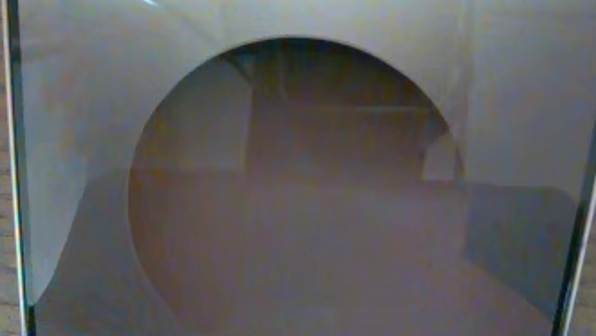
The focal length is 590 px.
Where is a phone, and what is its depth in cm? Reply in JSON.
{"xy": [316, 46], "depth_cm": 7.5}
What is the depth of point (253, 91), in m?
0.077
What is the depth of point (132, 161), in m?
0.078
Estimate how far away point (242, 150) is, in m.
0.080
